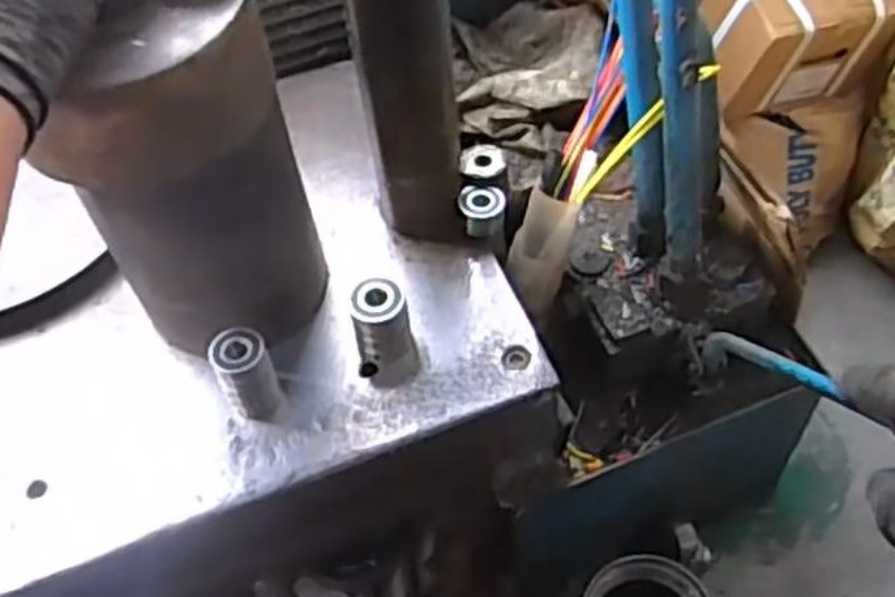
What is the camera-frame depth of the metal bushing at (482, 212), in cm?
72.3
